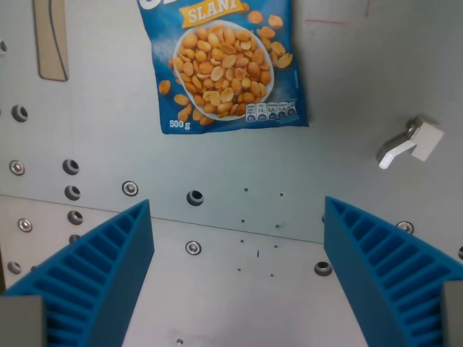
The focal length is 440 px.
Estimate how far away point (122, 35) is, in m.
0.490
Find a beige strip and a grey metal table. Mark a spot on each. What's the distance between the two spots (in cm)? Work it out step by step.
Beige strip: at (51, 39), depth: about 50.6 cm
Grey metal table: at (340, 79), depth: about 46.7 cm
Offset across the image: about 32.7 cm
Depth offset = 50.6 - 46.7 = 3.9 cm
Total distance = sqrt(offset across the image^2 + depth offset^2) = sqrt(32.7^2 + 3.9^2) = 32.9 cm
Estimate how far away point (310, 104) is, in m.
0.484
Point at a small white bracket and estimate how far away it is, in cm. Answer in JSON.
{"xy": [411, 142], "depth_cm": 45.8}
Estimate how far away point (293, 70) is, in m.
0.441
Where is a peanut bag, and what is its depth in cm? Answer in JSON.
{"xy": [224, 61], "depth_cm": 44.0}
